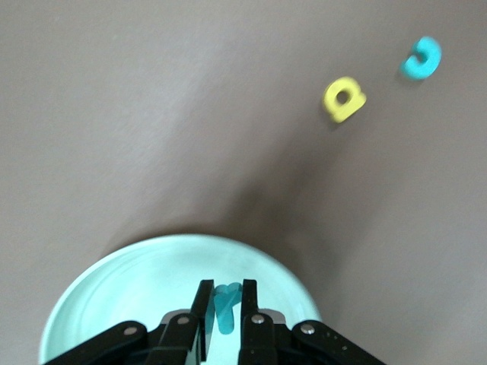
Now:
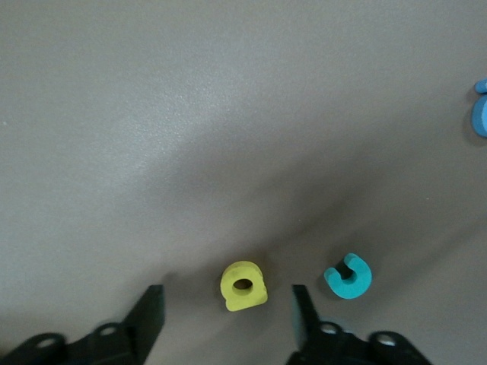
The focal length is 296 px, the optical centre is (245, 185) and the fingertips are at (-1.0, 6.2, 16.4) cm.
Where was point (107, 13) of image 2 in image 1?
out of view
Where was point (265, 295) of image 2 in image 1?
[364, 96]
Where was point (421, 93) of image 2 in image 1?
out of view
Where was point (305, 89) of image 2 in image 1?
out of view
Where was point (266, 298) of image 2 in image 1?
[365, 98]
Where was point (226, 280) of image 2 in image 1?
[328, 96]
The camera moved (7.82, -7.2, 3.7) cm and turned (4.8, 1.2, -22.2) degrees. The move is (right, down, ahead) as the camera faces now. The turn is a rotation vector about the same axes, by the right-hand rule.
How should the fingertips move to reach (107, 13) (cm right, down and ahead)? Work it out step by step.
Same point in image 1: out of view, so can't triangulate
Estimated depth ≈ 15.1 cm
Right of the camera = (x − centre x) × depth / focal length = (107 − 245) × 15.1 / 296 = -7.0 cm
Down from the camera = (y − centre y) × depth / focal length = (13 − 185) × 15.1 / 296 = -8.8 cm
Offset = (right, down, depth) − fingertips = (-7.0, -8.8, 15.1) − (-1.0, 6.2, 16.4) = (-6.0, -15.0, -1.3) cm
Between the fingers? no
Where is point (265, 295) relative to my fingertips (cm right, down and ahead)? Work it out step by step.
Same point in image 1: (364, 96)
Lens distortion: small
Without the rotation = (364, 96) rotated by (-4.8, -1.2, 22.2) degrees = (375, 171)
Shift in y = 171 − 295 = -124 px
Pixels from centre = 171 − 185 = -14 px
Depth = (focal length × move down − pixels from centre × move ahead) / shift = (296 × (-7.2) − (-14) × 3.7) / (-124) = (-2131.2 − (-51.8)) / (-124) = -2079.4 / (-124) = 16.8 cm
Right of the camera = (x − centre x) × depth / focal length = (265 − 245) × 16.8 / 296 = 1.1 cm
Down from the camera = (y − centre y) × depth / focal length = (295 − 185) × 16.8 / 296 = 6.2 cm
Offset = (right, down, depth) − fingertips = (1.1, 6.2, 16.8) − (-1.0, 6.2, 16.4) = (2.1, 0.0, 0.4) cm
Between the fingers? maybe
